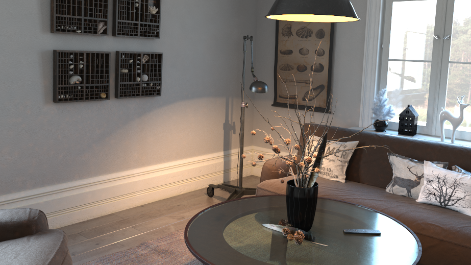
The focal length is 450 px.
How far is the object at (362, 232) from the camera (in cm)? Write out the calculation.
Opposite edges: (343, 230), (380, 232)
Actual span ≈ 21.2 cm
Span in pixels = sqrt((380 - 343)^2 + (232 - 230)^2) = 37 px
Depth = focal length * actual span / span in pixels = 450 * 21.2 / 37 = 257.8 cm
